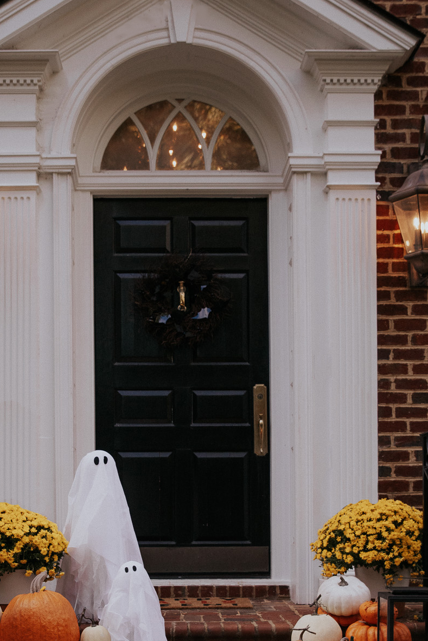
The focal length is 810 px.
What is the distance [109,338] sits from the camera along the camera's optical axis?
5.18m

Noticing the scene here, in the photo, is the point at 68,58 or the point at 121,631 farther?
the point at 68,58

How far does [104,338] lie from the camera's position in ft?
17.0

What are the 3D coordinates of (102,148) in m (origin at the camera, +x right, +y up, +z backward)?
(-0.73, 1.11, -5.36)

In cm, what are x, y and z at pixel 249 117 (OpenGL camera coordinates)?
(23, 130, -543)

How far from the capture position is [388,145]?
507 cm

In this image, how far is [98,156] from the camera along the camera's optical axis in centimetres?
534

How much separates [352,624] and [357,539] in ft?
1.38

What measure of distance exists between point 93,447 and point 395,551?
1.98 m

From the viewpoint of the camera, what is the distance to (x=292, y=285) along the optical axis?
5.05 metres

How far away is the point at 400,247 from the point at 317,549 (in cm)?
190

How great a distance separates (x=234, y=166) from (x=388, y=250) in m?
1.17

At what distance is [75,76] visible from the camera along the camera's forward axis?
5.05 meters

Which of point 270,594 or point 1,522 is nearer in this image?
point 1,522

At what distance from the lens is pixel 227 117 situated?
18.0ft

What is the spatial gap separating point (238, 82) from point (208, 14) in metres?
0.44

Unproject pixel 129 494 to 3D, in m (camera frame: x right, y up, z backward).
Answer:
(-0.53, -1.11, -5.06)

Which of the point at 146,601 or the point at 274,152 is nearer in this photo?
the point at 146,601

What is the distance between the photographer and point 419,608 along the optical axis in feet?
14.3

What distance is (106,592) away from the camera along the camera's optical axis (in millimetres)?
3974

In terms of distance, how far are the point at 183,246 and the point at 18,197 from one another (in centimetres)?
108
